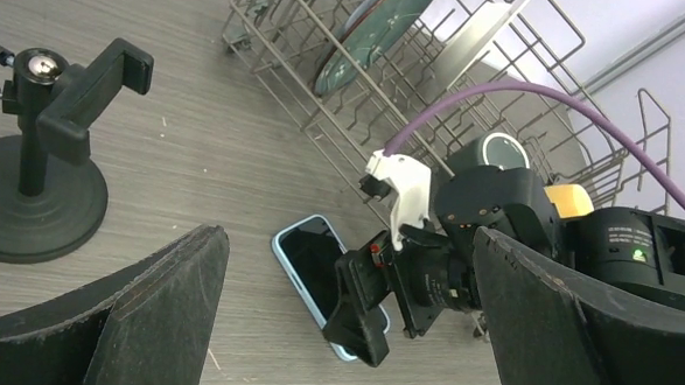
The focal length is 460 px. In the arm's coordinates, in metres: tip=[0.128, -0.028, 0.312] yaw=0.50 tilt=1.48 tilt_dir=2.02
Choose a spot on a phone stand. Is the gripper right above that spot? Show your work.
Phone stand: pixel (46, 190)
Where the gripper would land: (149, 384)
Offset right in the picture ≈ -0.116 m
Offset up in the picture ≈ 0.130 m
Picture right, in the arm's axes = (cos(yaw), sin(yaw)) = (cos(0.50), sin(0.50)) = (0.878, 0.479)
Picture up, in the arm's axes = (-sin(yaw), cos(yaw)) = (-0.479, 0.878)
Move = offset right × picture right + offset up × picture up = -0.116 × (0.878, 0.479) + 0.130 × (-0.479, 0.878) = (-0.164, 0.059) m
New position = tip + move = (0.128, -0.028) + (-0.164, 0.059) = (-0.036, 0.031) m
Length of the move = √((-0.164)² + 0.059²) = 0.174 m
Lined up (within 0.02 m)? 0.174 ≥ 0.02, so no
